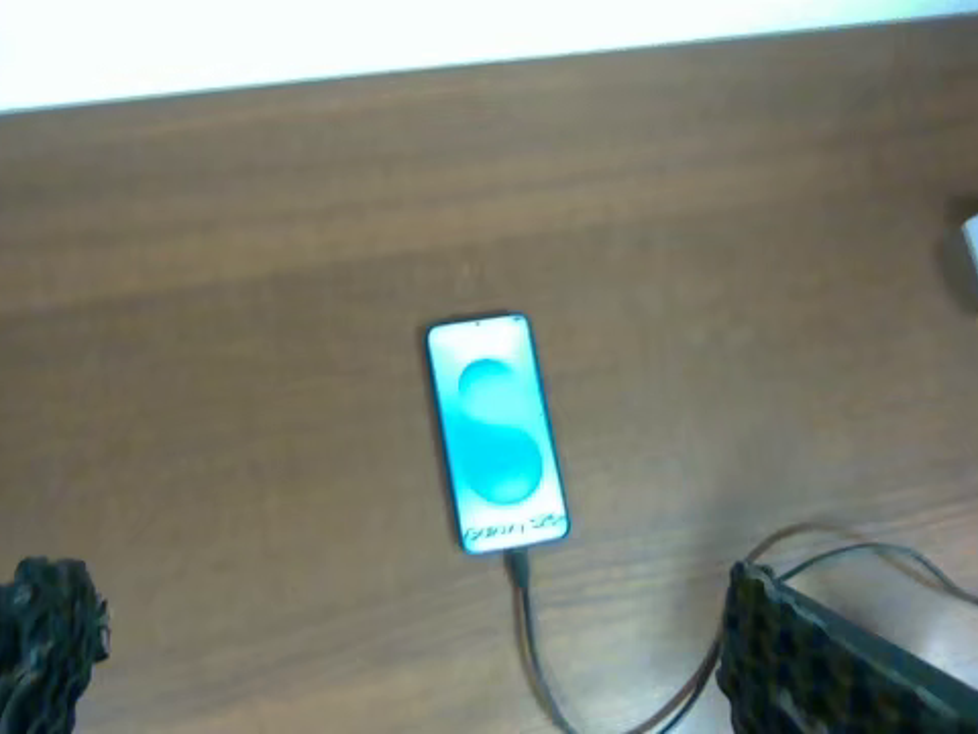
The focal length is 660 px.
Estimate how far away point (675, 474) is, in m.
0.475
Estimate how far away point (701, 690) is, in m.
0.446
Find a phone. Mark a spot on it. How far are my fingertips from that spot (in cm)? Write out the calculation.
Where the fingertips would meet: pixel (416, 603), depth: about 9.5 cm
Phone: pixel (496, 429), depth: about 45.8 cm
Forward = object depth - fingertip depth = 45.8 - 9.5 = 36.3 cm
Right of the fingertips: about 5.1 cm
Down from the fingertips: about 0.8 cm
Total distance = sqrt(forward^2 + right^2 + down^2) = sqrt(36.3^2 + 5.1^2 + 0.8^2) = 36.7 cm
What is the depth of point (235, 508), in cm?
43.1
